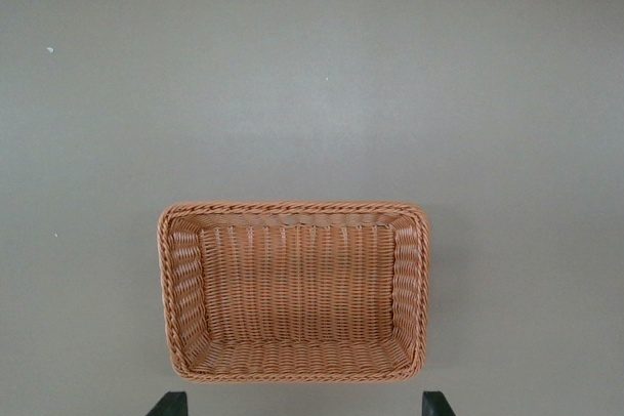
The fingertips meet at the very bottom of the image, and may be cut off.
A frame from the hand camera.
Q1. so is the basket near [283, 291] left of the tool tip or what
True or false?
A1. true

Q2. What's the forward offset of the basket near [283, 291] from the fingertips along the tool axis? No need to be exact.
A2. 40 cm

